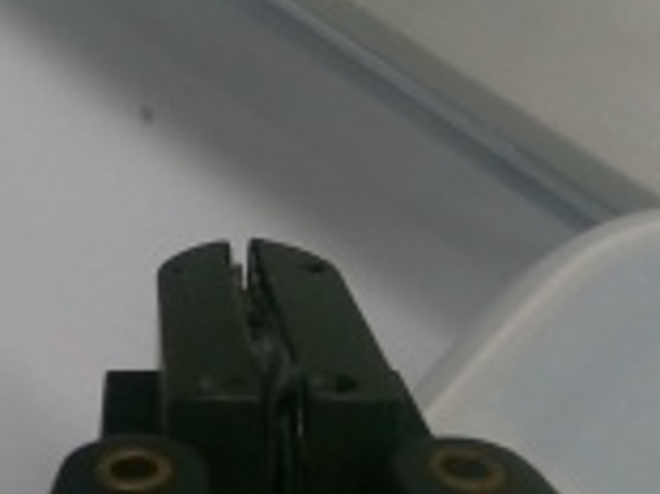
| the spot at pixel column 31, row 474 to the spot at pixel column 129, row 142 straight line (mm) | 70 |
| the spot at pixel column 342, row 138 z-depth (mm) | 195 |
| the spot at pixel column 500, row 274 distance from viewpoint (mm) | 186 |
